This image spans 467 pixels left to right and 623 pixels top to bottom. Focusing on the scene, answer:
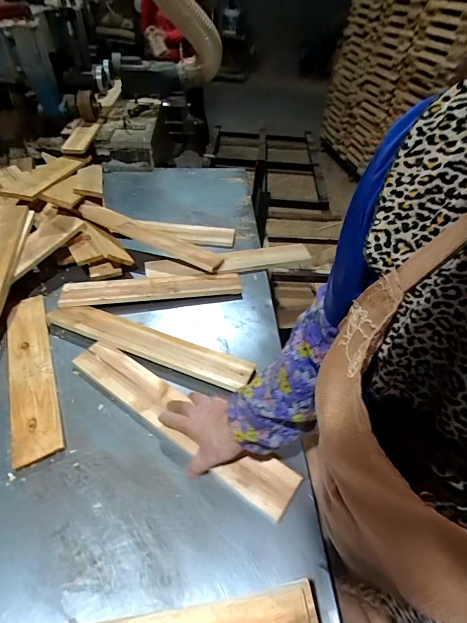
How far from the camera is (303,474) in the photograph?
56.6 centimetres

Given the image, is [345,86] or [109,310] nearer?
[109,310]

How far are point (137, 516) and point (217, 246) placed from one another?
687 mm

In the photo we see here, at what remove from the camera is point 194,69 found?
1.332 meters

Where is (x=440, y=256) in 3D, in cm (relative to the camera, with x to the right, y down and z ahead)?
(12.7, -3.3, 20.8)

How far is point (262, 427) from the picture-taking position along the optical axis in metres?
0.509

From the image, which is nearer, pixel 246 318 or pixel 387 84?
pixel 246 318

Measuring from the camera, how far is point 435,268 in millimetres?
214

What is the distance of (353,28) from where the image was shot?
1954 mm

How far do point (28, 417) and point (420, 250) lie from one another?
26.08 inches

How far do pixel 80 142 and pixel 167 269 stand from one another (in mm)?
682

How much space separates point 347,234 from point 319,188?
2037mm

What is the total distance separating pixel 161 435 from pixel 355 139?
228.7 centimetres

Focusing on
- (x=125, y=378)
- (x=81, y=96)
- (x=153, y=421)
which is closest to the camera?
(x=153, y=421)

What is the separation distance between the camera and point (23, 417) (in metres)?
0.608

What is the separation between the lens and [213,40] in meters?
1.293

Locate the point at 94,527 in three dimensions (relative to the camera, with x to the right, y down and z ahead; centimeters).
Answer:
(-20.6, 32.1, 50.5)

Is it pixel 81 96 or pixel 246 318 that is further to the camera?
pixel 81 96

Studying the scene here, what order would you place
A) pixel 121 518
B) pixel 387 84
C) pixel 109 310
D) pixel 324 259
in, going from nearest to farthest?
pixel 121 518
pixel 109 310
pixel 324 259
pixel 387 84

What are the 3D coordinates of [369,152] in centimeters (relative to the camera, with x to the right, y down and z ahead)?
(86.7, -100.8, 216.0)

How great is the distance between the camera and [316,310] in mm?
407

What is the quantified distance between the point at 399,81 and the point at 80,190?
67.80 inches

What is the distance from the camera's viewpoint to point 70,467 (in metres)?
0.565
